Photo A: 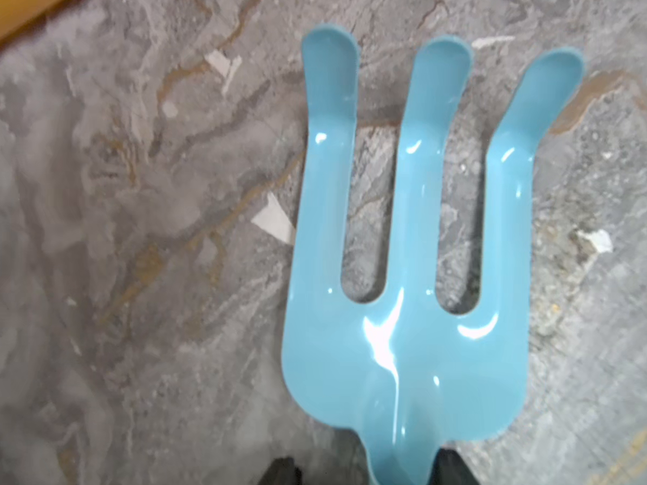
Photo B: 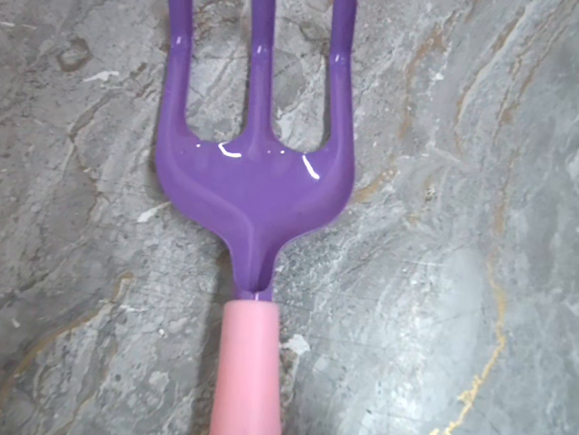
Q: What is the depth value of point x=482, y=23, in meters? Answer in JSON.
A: {"answer_m": 0.186}
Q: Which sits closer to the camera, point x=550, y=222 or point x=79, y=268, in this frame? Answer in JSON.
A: {"answer": "point x=79, y=268"}
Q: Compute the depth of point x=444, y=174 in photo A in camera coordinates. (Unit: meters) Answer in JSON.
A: {"answer_m": 0.104}
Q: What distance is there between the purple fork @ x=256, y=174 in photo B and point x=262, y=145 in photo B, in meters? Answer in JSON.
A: {"answer_m": 0.012}
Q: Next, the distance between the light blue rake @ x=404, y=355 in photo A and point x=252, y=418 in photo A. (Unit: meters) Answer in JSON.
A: {"answer_m": 0.044}
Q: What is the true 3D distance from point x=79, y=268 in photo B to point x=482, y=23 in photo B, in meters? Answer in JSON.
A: {"answer_m": 0.189}
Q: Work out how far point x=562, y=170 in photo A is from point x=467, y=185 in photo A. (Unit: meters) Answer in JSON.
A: {"answer_m": 0.029}
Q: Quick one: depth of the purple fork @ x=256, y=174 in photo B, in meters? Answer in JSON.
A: {"answer_m": 0.138}
